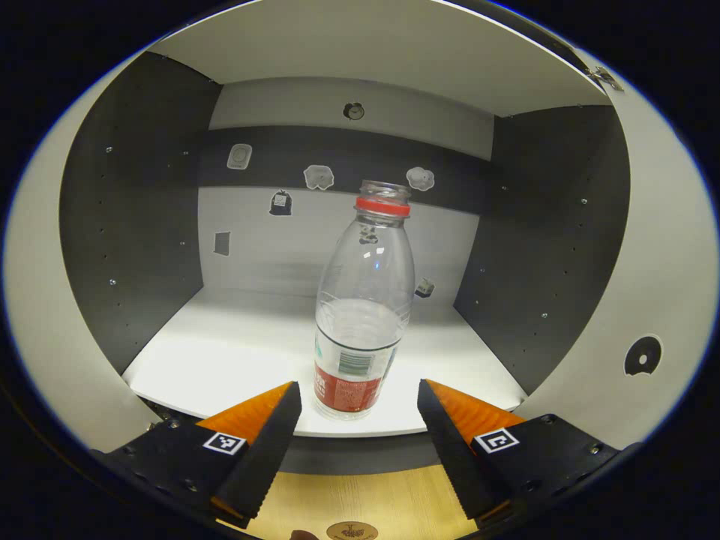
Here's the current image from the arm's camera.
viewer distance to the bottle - 0.125 m.
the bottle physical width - 0.056 m.
